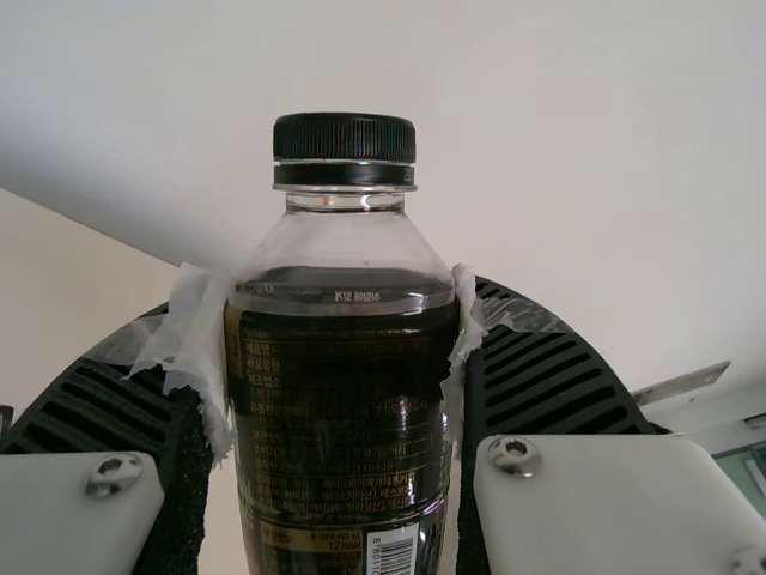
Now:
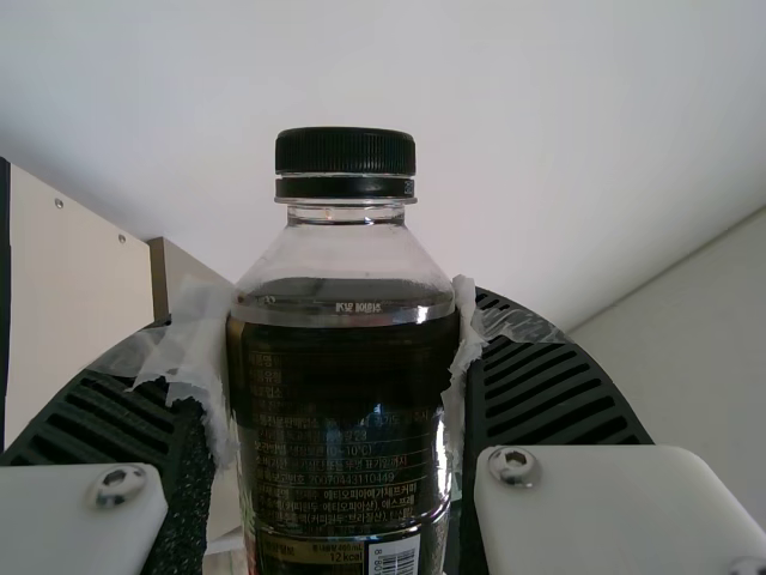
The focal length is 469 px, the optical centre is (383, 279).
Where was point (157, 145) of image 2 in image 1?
hidden
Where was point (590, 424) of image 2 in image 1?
on the gripper
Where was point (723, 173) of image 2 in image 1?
out of view
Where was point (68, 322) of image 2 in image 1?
hidden
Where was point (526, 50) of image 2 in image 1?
[731, 133]
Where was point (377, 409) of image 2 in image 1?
moved
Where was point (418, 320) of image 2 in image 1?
moved
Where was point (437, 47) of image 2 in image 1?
[635, 156]
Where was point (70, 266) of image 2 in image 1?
hidden
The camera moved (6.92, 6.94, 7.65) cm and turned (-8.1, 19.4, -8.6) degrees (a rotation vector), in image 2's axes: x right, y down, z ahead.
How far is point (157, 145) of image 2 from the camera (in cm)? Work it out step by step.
Match in image 1: hidden, so can't triangulate
Estimated depth ≈ 61.2 cm
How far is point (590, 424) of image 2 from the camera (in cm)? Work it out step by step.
Match in image 1: it moves with the camera, so can't triangulate
Estimated depth ≈ 7.8 cm
